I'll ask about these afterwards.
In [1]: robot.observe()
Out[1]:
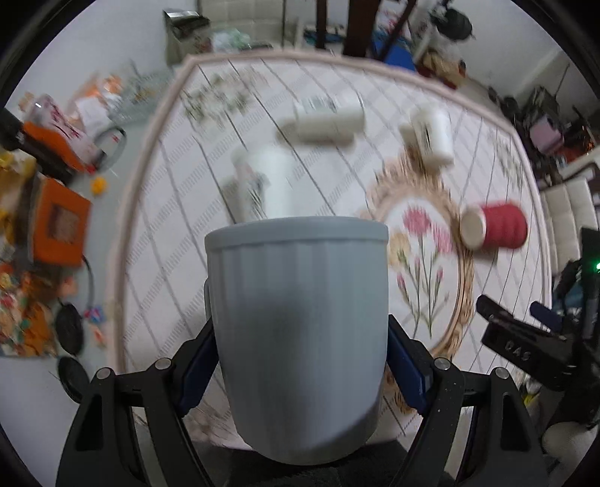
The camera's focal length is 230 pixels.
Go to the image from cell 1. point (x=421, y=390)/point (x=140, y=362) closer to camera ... Point (x=421, y=390)
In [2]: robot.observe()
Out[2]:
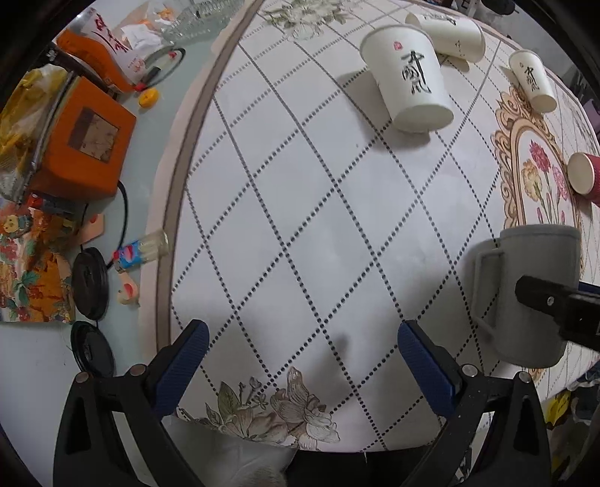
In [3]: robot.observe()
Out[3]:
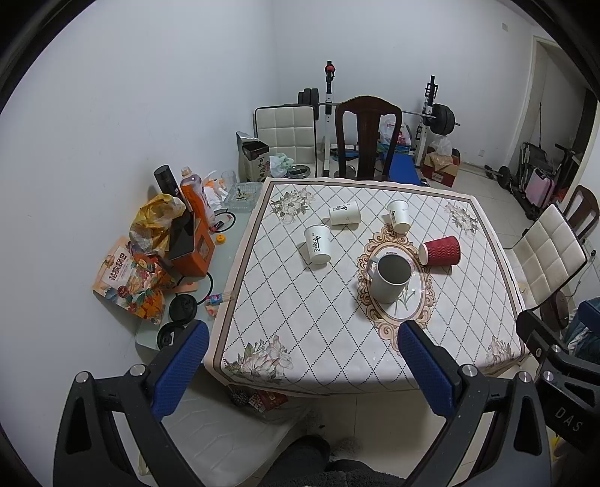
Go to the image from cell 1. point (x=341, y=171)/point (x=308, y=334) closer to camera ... Point (x=308, y=334)
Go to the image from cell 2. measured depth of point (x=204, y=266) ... 0.179 m
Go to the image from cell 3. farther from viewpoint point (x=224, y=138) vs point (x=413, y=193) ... Point (x=224, y=138)
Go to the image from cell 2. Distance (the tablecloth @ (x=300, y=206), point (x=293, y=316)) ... 0.084 m
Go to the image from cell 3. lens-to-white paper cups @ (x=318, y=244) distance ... 0.590 m
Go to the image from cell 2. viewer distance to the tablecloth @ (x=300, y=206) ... 0.174 m
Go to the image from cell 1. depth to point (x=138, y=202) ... 0.276 m
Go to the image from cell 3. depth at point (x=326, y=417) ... 0.901 m
